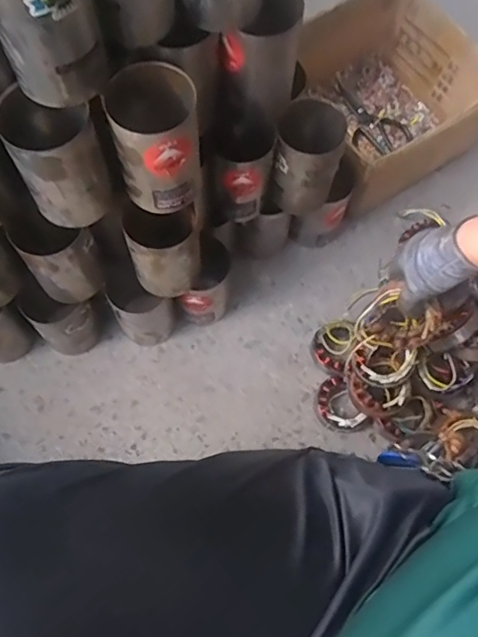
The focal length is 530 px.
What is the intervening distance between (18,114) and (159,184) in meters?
0.156

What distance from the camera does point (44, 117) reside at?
0.584 meters

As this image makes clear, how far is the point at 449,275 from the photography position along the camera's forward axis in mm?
584

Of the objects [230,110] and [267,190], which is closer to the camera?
[230,110]

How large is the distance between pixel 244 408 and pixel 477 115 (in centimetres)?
64.7

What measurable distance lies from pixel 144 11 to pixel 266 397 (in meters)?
0.522

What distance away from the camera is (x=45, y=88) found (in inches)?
20.62

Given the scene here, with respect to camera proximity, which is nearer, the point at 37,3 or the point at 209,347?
the point at 37,3

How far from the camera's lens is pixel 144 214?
0.656 meters

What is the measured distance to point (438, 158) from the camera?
0.958m

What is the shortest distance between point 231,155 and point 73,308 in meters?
0.304

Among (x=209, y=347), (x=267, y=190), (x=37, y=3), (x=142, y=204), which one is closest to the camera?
(x=37, y=3)

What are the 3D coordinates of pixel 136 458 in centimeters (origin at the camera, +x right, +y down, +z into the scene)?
(-15.5, 21.1, 78.3)

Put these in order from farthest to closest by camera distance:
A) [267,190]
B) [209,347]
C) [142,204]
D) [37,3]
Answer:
[209,347], [267,190], [142,204], [37,3]

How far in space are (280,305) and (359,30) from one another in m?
0.539

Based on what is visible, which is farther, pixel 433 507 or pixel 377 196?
pixel 377 196

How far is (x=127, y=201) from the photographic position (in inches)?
25.32

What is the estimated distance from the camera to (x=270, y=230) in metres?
0.866

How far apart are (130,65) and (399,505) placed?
50.2cm

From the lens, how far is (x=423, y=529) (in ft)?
1.177

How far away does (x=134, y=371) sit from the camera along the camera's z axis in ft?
2.770

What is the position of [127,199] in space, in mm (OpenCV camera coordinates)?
(-131, -137, 641)

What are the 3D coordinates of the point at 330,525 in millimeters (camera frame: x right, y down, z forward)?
(63, 144, 357)
